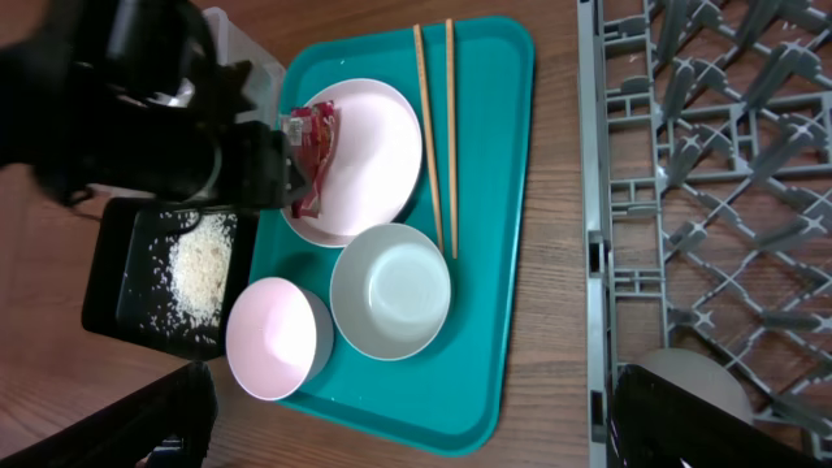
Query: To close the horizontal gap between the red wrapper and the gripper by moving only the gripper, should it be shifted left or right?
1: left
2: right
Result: 1
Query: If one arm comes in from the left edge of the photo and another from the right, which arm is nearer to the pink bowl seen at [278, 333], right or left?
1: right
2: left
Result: 2
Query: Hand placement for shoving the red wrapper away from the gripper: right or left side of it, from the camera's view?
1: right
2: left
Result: 1
